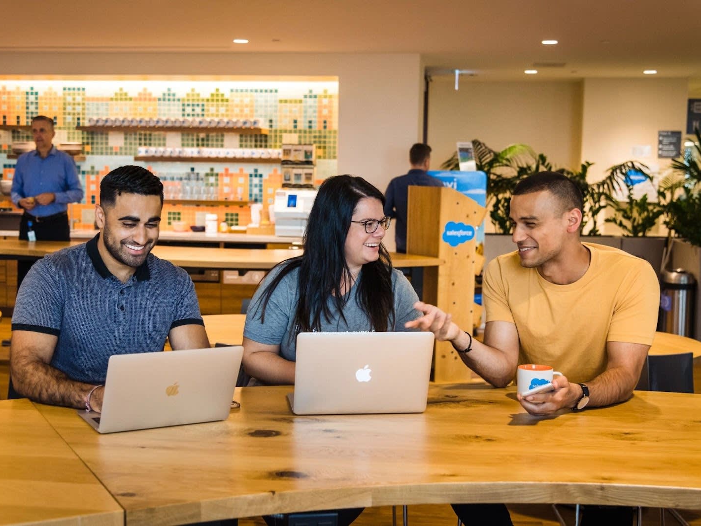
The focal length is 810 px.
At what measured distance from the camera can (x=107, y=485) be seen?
5.19ft

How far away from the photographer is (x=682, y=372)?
122 inches

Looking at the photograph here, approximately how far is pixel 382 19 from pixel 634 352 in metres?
4.82

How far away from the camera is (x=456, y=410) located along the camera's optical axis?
219 centimetres

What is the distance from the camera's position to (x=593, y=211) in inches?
336

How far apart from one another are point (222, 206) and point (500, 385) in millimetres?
7082

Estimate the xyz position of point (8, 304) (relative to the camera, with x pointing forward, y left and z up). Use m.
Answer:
(8.21, 3.50, -0.43)

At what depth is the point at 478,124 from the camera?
11458 mm

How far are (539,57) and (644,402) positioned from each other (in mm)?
7196

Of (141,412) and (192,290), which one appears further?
(192,290)

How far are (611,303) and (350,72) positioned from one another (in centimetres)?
636

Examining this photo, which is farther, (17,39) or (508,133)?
(508,133)

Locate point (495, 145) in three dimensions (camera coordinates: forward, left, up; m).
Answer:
(11.38, -2.04, 1.66)

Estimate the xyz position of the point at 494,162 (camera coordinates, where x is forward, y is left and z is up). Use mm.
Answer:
(9065, -1620, 1128)

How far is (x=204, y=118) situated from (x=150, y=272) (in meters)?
6.95

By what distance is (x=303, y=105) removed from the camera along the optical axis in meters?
9.12

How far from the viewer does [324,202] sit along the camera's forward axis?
262 cm

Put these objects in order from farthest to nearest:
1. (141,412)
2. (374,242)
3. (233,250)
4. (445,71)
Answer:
(445,71) → (233,250) → (374,242) → (141,412)

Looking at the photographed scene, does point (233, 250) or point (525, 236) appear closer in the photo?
point (525, 236)

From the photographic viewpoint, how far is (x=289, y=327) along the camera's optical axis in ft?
8.55

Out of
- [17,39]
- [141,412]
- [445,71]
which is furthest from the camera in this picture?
[445,71]

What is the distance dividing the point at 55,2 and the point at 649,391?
5.38m

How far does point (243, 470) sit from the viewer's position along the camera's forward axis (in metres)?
1.70
